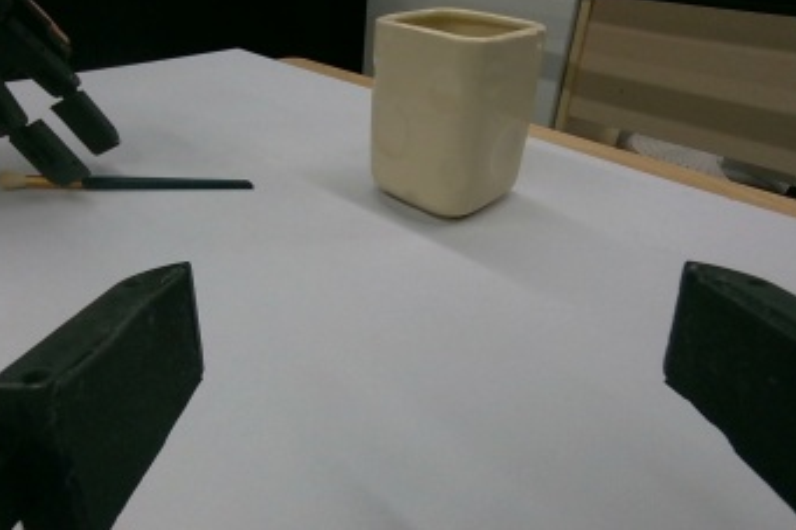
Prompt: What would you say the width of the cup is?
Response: 3.8 inches

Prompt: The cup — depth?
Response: 10.1 inches

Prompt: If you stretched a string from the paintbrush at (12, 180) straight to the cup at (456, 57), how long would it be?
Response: 11.3 inches

